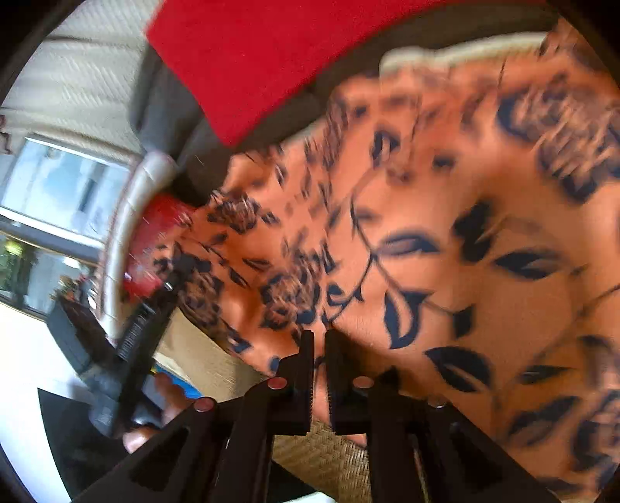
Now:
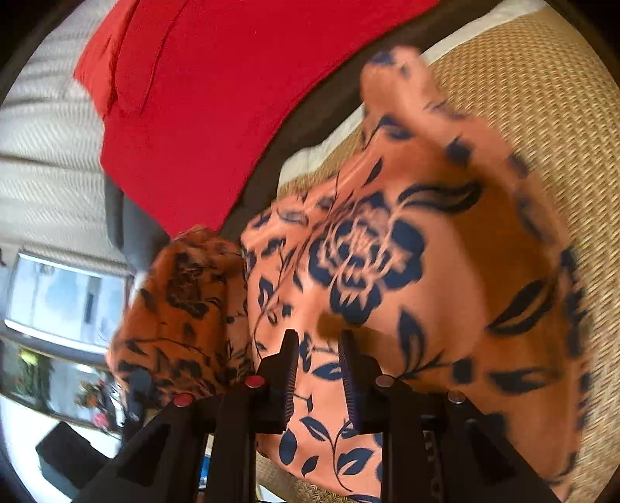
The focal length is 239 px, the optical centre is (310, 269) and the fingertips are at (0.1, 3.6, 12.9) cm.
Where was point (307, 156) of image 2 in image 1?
[423, 53]
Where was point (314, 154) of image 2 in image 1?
[433, 53]
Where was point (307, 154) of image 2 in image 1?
[422, 52]
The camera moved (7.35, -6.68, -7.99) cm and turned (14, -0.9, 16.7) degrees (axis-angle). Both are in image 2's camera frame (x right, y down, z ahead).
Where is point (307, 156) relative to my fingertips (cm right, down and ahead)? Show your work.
In image 1: (423, 53)
Lens distortion: too large to triangulate
Depth: about 29.3 cm
Right of the camera: about -0.4 cm
Down from the camera: about -15.2 cm
Offset = (right, down, depth) - fingertips = (-0.4, -15.2, 29.3) - (0.1, 3.6, 12.9) = (-0.5, -18.8, 16.4) cm
Would the fingertips close on that exact spot? no
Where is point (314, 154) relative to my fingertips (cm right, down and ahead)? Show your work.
In image 1: (433, 53)
Lens distortion: too large to triangulate
Depth: about 28.1 cm
Right of the camera: about 0.5 cm
Down from the camera: about -14.8 cm
Offset = (right, down, depth) - fingertips = (0.5, -14.8, 28.1) - (0.1, 3.6, 12.9) = (0.4, -18.4, 15.2) cm
Would the fingertips close on that exact spot? no
